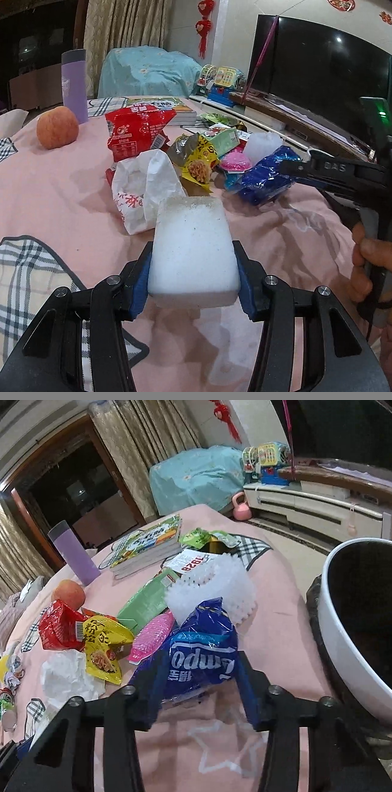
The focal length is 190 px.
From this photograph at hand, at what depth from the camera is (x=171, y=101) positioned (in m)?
0.47

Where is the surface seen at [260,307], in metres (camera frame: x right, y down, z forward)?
(0.026, 0.044, 0.061)

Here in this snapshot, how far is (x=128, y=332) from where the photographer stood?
10.0 centimetres

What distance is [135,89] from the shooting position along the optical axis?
135.8cm

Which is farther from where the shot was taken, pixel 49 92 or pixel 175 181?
pixel 49 92

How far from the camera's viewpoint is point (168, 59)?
1480mm

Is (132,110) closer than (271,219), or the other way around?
(132,110)

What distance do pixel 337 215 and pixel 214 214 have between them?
23.8 cm

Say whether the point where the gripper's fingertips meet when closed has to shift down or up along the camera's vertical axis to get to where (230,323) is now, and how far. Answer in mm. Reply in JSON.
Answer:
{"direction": "down", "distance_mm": 60}

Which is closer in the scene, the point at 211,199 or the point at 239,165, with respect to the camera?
the point at 211,199

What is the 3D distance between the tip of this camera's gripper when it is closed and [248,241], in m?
0.08

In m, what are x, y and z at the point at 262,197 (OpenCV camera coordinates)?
(0.080, 0.002, 0.215)

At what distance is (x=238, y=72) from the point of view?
1.29 m

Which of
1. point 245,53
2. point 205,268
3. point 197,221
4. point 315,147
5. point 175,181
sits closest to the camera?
point 205,268

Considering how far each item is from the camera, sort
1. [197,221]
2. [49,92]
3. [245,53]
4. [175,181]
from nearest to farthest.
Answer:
[197,221] < [175,181] < [245,53] < [49,92]

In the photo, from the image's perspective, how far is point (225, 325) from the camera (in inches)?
4.51

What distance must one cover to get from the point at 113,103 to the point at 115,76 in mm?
1520

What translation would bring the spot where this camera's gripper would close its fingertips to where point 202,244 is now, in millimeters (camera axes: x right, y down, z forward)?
(7, -8, -23)

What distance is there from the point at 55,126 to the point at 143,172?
0.26 m

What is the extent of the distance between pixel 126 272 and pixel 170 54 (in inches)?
87.51

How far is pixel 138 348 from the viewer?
0.09 meters

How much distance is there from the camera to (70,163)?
244 mm

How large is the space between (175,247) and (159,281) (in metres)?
0.02

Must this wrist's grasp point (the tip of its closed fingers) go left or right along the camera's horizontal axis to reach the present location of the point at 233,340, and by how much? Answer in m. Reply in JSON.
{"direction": "right", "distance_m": 0.032}

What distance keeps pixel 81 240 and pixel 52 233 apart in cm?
3.9

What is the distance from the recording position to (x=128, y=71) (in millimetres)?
1398

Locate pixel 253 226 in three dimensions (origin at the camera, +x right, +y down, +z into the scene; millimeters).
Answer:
(64, 34, 197)
